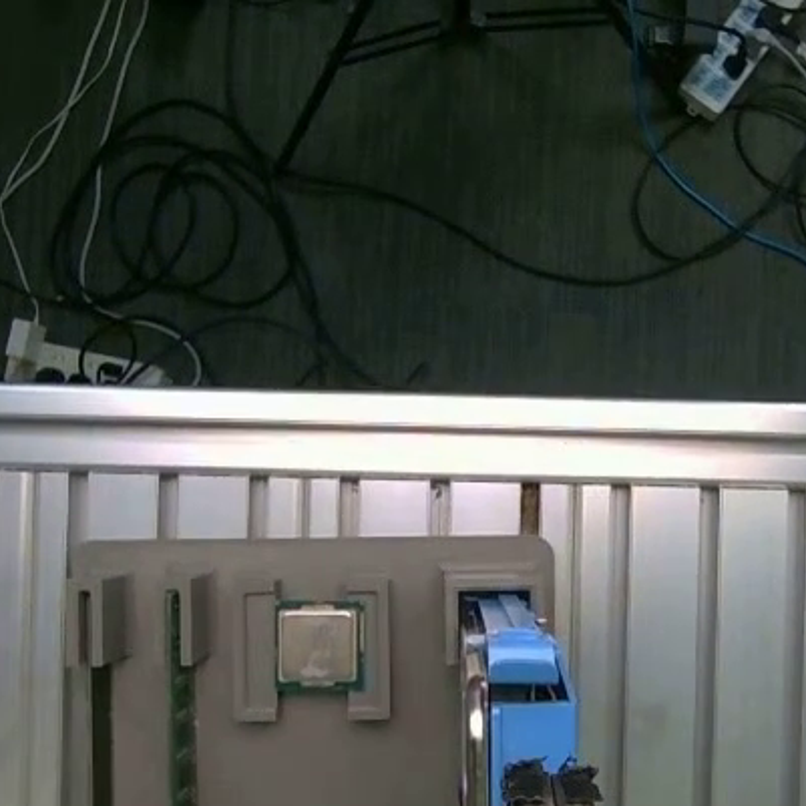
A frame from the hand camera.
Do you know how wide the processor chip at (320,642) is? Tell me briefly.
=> 1.3 inches or so.
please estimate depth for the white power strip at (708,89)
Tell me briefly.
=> Depth: 45.8 inches.
